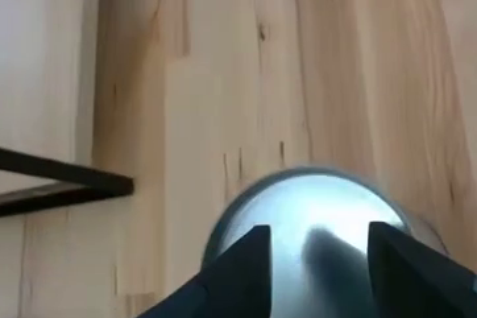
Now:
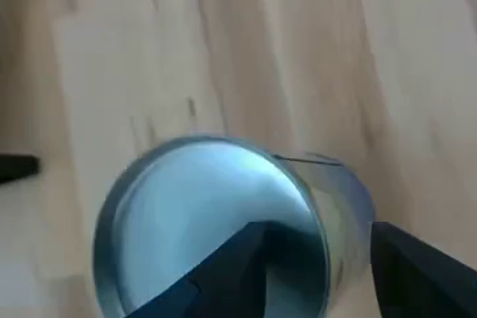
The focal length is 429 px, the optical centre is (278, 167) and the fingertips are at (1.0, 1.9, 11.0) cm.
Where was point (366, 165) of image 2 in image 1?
[448, 222]
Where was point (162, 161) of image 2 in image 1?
[266, 193]
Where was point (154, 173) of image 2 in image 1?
[258, 204]
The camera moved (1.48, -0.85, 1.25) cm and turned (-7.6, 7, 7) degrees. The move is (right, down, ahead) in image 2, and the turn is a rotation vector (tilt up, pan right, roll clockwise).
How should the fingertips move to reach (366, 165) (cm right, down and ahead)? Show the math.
Match in image 1: (448, 222)
Lens distortion: small
With the camera's turn undone = (448, 222) rotated by (7.6, -7, -7) degrees = (391, 147)
Disparity in x = 391 - 366 = 25 px
Pixels from centre = 391 - 278 = 113 px
Depth = (focal length * move right - pixels from centre * move ahead) / disparity = (429 * 1.48 - 113 * 1.25) / 25 = (634.92 - 141.25) / 25 = 493.67 / 25 = 19.7 cm
Right of the camera = (x - centre x) * depth / focal length = (366 - 278) * 19.7 / 429 = 4.0 cm
Down from the camera = (y - centre y) * depth / focal length = (165 - 167) * 19.7 / 429 = -0.1 cm
From the fingertips = (right, down, depth) - fingertips = (4.0, -0.1, 19.7) - (1.0, 1.9, 11.0) = (3.0, -2.0, 8.7) cm
Between the fingers? no
